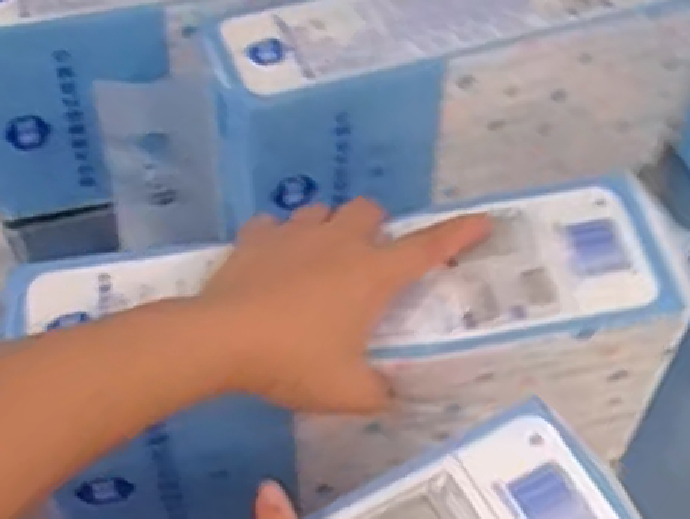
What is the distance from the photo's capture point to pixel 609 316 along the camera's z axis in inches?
20.33

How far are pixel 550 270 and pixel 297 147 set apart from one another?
18.3 cm

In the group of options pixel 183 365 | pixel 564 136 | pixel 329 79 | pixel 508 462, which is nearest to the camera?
pixel 183 365

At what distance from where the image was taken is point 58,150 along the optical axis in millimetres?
706

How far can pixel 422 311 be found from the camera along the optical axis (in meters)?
0.506

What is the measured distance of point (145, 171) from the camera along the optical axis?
0.668m

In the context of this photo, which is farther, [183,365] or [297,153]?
[297,153]

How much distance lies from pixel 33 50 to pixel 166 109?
8.8 centimetres

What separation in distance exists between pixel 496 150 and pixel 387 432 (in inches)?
9.41

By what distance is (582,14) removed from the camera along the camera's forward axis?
66.1 cm

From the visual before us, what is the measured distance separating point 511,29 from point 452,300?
21.2 centimetres

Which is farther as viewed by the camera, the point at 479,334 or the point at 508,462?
the point at 479,334

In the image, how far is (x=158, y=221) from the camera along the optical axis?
0.700 meters

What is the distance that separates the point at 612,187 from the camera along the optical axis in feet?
1.829

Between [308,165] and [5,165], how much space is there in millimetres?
204

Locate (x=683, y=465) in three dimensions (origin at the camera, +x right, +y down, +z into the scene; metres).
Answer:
(0.292, 0.177, 0.954)

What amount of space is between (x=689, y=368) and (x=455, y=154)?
319mm

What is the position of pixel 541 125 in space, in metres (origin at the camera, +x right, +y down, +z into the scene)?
(0.128, -0.087, 0.704)

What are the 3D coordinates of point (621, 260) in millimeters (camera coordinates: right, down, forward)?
(135, 0, 533)

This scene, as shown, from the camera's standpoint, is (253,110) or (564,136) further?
(564,136)

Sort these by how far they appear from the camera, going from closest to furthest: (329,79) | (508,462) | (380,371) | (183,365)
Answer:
(183,365) < (508,462) < (380,371) < (329,79)

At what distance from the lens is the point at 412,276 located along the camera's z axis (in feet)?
1.672

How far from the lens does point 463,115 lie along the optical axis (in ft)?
2.208
